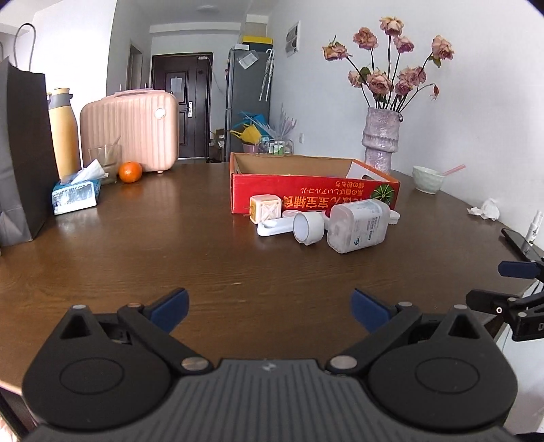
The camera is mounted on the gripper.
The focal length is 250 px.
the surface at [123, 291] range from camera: 23.0 centimetres.
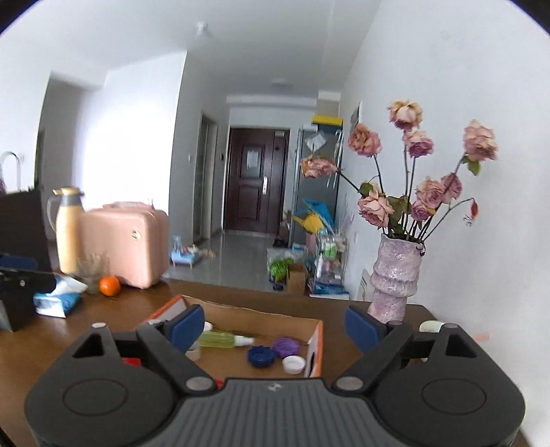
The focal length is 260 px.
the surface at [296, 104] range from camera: 409.9 centimetres.
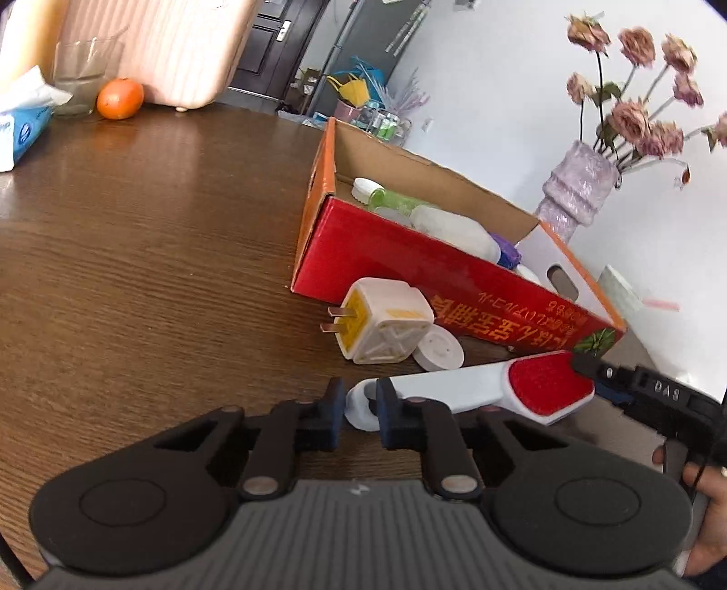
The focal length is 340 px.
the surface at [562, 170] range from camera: 56.6 centimetres.
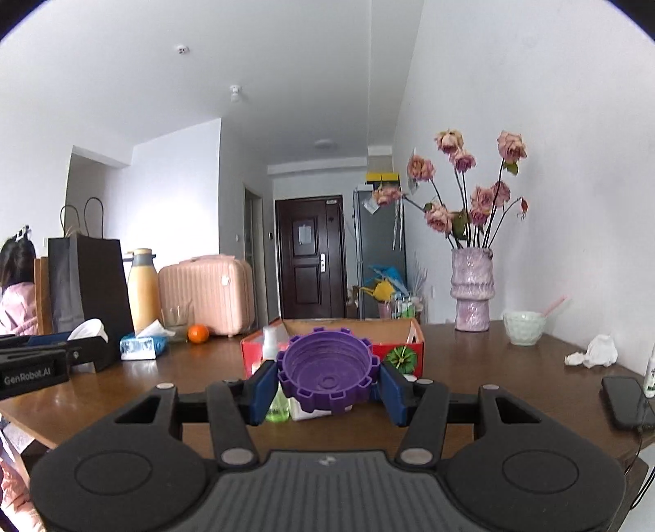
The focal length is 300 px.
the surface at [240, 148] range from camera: 352.8 centimetres.
